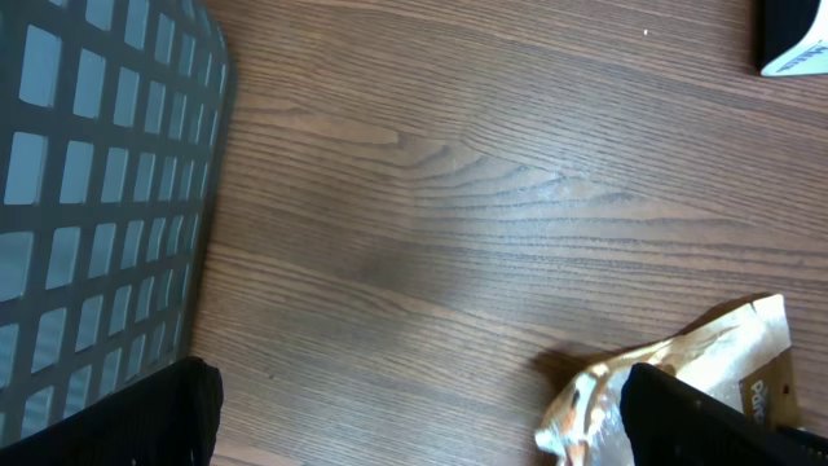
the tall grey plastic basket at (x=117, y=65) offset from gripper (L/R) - left 0.13 m
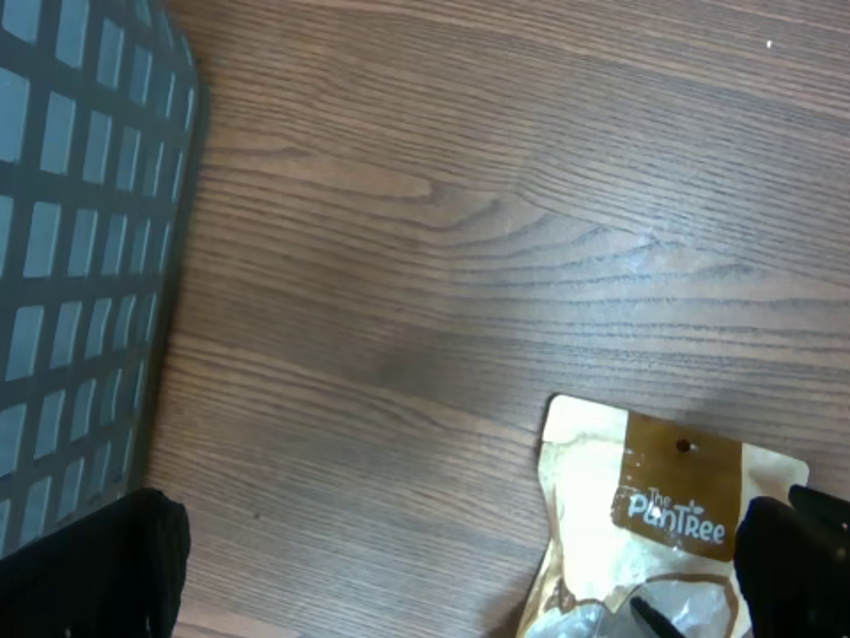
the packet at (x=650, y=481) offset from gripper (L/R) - right 0.11 m
